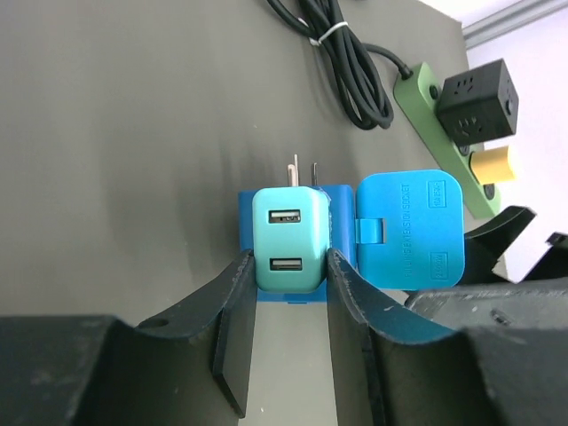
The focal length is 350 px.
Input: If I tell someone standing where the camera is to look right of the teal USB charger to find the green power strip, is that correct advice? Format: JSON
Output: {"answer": "yes"}
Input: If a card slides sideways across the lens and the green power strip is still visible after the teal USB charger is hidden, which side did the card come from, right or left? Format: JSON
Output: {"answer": "left"}
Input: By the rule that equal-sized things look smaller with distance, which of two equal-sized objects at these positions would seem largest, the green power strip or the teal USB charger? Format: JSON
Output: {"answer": "the teal USB charger"}
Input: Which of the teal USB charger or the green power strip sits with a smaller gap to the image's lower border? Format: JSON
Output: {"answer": "the teal USB charger"}
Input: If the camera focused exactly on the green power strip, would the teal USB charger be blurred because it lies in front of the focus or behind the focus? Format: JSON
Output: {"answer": "in front of the focus"}
